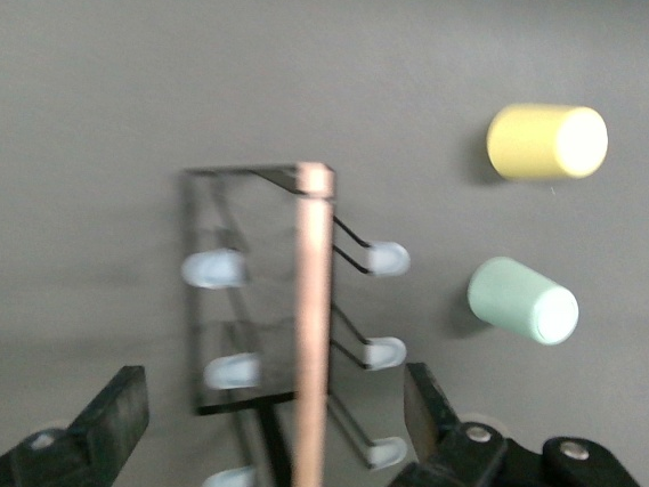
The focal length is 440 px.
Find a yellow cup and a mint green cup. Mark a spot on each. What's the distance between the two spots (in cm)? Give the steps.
Yellow cup: at (535, 141), depth ≈ 41.0 cm
Mint green cup: at (512, 298), depth ≈ 43.7 cm
Gap across the image ≈ 15.0 cm
Depth gap = 43.7 - 41.0 = 2.7 cm
Straight-line distance = sqrt(gap across the image^2 + depth gap^2) = sqrt(15.0^2 + 2.7^2) = 15.2 cm
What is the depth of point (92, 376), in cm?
39.4
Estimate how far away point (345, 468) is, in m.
0.487
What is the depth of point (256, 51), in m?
0.386
